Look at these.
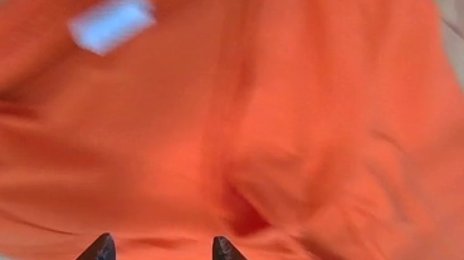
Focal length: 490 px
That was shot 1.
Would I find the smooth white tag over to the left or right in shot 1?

left

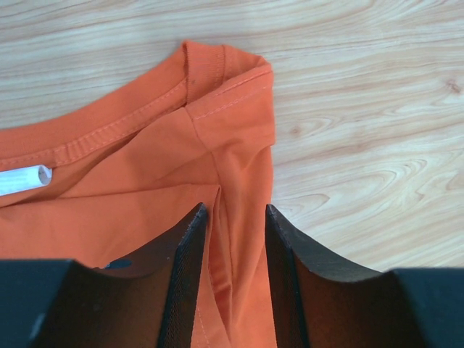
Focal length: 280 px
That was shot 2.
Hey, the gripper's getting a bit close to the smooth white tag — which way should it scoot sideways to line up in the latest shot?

left

